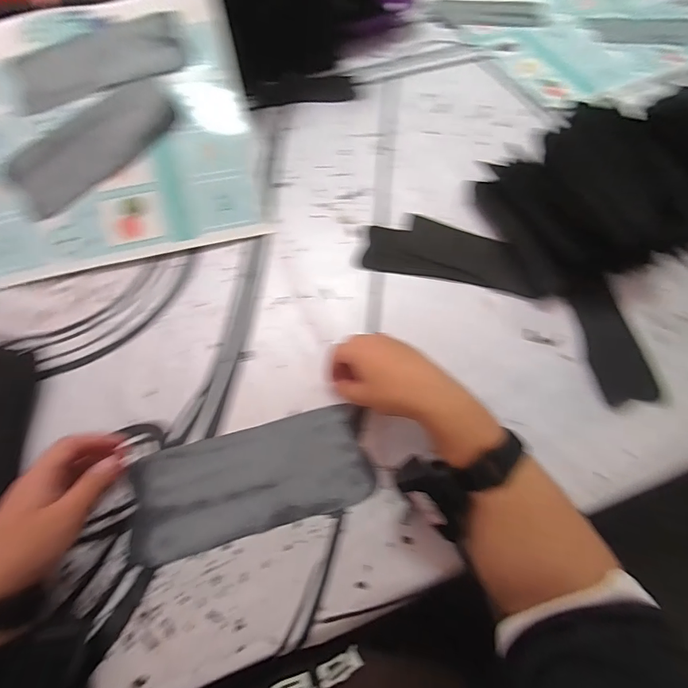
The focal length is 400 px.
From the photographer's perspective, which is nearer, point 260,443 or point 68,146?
point 260,443

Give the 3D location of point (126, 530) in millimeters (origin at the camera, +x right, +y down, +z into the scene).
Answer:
(-201, 172, 365)

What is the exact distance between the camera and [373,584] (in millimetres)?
341

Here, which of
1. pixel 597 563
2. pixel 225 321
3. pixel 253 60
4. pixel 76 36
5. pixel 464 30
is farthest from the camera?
pixel 464 30

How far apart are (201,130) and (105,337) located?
0.304 meters

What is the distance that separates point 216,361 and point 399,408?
21.4 centimetres

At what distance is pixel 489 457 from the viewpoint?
313 millimetres

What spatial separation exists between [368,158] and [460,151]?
0.137 meters

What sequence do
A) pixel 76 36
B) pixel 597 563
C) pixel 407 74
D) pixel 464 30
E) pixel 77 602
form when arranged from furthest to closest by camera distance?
1. pixel 464 30
2. pixel 407 74
3. pixel 76 36
4. pixel 77 602
5. pixel 597 563

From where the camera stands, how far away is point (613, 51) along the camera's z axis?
722mm

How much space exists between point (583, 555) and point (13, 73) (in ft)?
2.696

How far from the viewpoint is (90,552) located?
0.356 meters

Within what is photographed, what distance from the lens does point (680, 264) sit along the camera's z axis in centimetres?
52.2

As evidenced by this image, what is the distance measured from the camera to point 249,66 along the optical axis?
639 millimetres

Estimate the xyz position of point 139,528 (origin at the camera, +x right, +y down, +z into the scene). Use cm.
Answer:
(-18.6, 16.7, 35.9)

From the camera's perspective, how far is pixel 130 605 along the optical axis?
1.098ft

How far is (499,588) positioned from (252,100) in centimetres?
72.6

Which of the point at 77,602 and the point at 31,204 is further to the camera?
the point at 31,204

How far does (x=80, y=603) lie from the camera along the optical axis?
1.092 feet

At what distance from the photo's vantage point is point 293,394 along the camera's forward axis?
0.425m

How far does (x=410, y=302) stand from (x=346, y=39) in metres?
0.586

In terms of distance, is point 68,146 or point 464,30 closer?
point 68,146

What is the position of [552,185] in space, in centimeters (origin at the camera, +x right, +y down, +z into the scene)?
(28.1, -21.4, 53.4)
